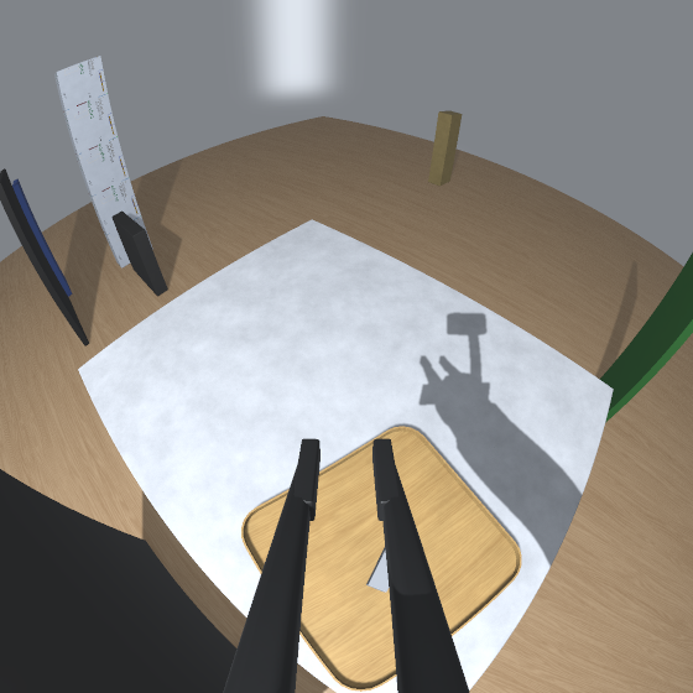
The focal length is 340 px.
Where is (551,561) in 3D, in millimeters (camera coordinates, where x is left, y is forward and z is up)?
(-290, 354, -303)

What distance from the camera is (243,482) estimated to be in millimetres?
436

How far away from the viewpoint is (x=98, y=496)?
110.9 cm

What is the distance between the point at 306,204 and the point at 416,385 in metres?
2.497

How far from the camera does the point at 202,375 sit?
1.804 feet

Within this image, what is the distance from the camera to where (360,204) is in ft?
8.796

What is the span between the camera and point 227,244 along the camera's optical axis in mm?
2277

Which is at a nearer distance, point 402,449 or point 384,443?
point 384,443

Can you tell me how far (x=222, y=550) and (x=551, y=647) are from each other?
134.0cm

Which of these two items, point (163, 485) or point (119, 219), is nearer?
point (163, 485)

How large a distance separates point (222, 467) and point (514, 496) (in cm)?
42.7

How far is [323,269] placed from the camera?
0.740 m

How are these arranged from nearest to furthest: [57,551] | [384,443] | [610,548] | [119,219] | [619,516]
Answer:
[384,443]
[57,551]
[610,548]
[619,516]
[119,219]

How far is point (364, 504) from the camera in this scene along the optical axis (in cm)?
42.0

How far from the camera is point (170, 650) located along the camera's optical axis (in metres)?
0.507

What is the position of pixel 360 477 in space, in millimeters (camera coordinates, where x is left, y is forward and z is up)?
(-20, 446, -179)

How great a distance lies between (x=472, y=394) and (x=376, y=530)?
0.272 m
